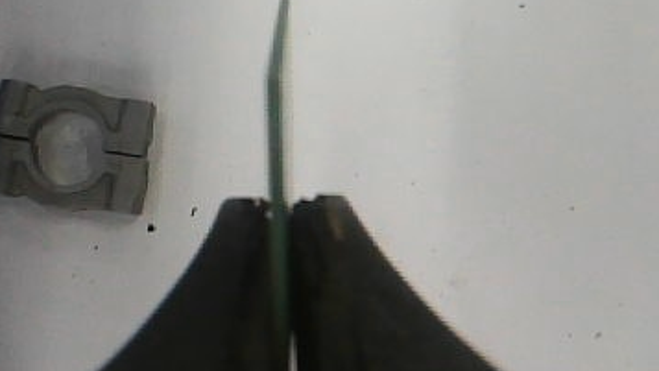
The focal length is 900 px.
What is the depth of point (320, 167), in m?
0.310
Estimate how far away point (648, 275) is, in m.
0.305
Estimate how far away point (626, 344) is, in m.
0.300
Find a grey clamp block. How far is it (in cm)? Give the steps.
Position in the image: (71, 144)
Endpoints: (61, 206), (78, 88)
Size in pixels = √((78 − 61)² + (206 − 88)²) = 119 px
Real size ≈ 3.9 cm
Distance from the camera = focal length × real size / size in pixels = 900 × 3.9 / 119 = 29.5 cm
